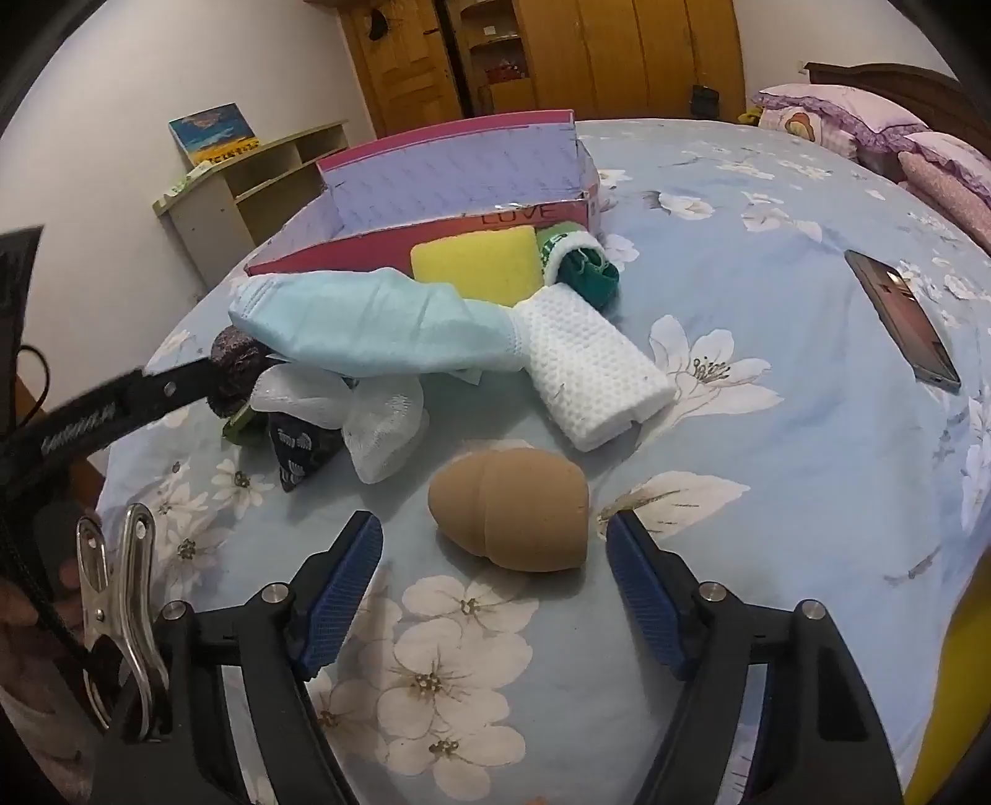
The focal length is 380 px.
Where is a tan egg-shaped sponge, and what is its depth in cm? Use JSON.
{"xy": [508, 507], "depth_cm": 10.7}
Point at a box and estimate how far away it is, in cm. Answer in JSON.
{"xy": [446, 180], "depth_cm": 33.1}
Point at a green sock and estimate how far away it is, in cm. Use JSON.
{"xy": [582, 261], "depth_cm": 16.8}
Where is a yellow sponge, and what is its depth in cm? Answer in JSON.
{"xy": [477, 261], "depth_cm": 18.5}
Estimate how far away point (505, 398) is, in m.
0.175
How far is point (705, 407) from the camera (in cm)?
14.3
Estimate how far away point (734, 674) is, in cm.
4.7
